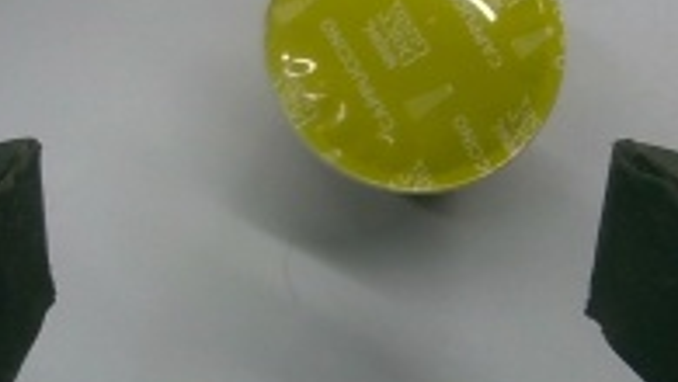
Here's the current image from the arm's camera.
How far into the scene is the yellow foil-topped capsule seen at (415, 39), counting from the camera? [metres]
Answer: 0.131 m.
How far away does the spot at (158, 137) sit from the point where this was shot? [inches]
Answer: 6.3 in.
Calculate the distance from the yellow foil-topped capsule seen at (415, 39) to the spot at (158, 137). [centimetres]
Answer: 6.1 cm.
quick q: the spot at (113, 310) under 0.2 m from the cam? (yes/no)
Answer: Yes.
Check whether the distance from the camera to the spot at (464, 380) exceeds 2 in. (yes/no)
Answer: Yes.
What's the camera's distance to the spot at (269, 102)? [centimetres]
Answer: 16.6 cm.
